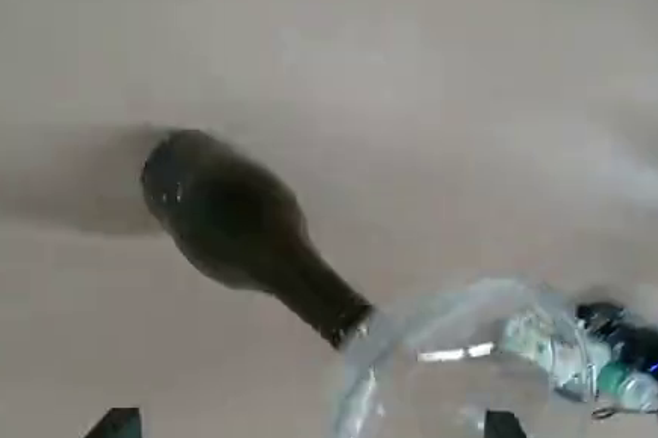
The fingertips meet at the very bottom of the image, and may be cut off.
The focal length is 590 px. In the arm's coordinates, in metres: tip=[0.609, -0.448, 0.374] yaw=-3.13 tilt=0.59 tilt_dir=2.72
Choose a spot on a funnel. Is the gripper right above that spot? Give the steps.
Funnel: pixel (443, 417)
Where the gripper would land: (95, 150)
Offset right in the image ≈ 0.060 m
Offset up in the image ≈ -0.036 m
Image right, in the arm's axes = (cos(yaw), sin(yaw)) = (cos(-3.13), sin(-3.13)) = (-1.000, -0.012)
Image up, in the arm's axes = (-sin(yaw), cos(yaw)) = (0.012, -1.000)
Move = offset right × image right + offset up × image up = 0.060 × (-1.000, -0.012) + (-0.036) × (0.012, -1.000) = (-0.060, 0.035) m
Target = tip + move = (0.609, -0.448) + (-0.060, 0.035) = (0.549, -0.413) m
Length of the move = √((-0.060)² + 0.035²) = 0.069 m
Lined up (within 0.02 m)? 0.069 ≥ 0.02, so no
